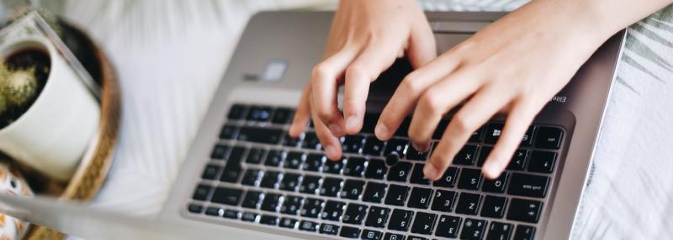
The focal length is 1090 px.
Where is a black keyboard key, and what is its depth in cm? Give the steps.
Pixel: (260, 135)
Opposite edges: (238, 134), (284, 134)
Span in the image = 284 - 238 = 46 px
Real span ≈ 4.2 cm
Distance = focal length · real span / span in the image = 1090 · 4.2 / 46 = 99.5 cm
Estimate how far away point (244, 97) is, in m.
1.037
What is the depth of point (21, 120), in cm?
95.6
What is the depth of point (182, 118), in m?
1.084
